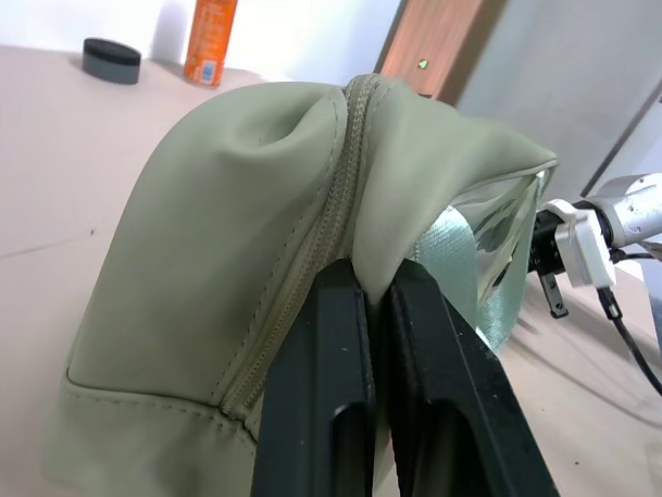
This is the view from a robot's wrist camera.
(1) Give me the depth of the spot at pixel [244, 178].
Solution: 9.4 cm
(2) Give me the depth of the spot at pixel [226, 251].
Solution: 9.8 cm
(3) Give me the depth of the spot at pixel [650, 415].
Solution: 32.4 cm
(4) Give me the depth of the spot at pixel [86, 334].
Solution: 10.4 cm
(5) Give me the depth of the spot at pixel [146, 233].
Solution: 9.9 cm
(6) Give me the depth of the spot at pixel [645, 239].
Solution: 37.0 cm
